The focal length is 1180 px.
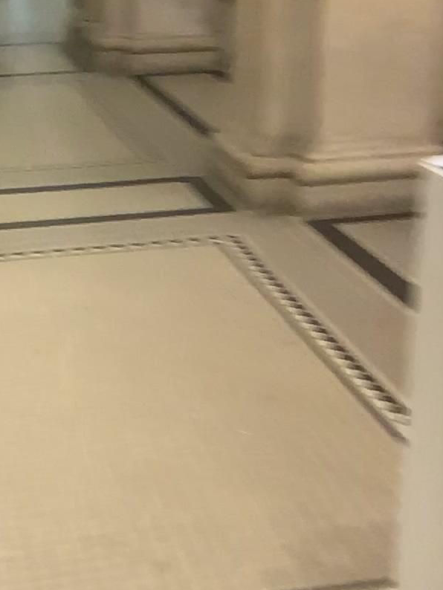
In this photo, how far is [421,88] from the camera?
509 centimetres

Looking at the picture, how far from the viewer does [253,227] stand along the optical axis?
4.99 metres

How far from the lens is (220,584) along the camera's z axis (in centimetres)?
247

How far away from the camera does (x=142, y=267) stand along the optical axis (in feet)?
14.8

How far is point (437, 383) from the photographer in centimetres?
174

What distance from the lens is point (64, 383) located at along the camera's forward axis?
3451mm

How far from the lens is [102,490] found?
285 centimetres

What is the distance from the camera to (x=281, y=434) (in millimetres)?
3155

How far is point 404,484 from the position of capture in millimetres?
1878
